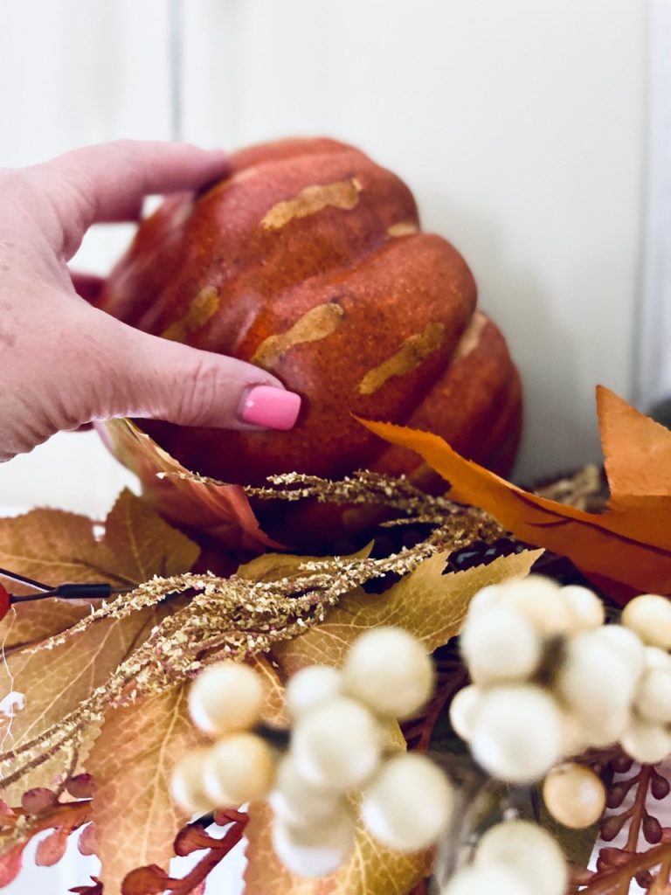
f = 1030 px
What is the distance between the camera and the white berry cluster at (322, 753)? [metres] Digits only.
0.205
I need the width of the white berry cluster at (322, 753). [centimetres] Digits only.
5.2
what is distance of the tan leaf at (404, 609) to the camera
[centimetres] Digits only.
31.1
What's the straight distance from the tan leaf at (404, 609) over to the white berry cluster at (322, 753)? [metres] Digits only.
0.110
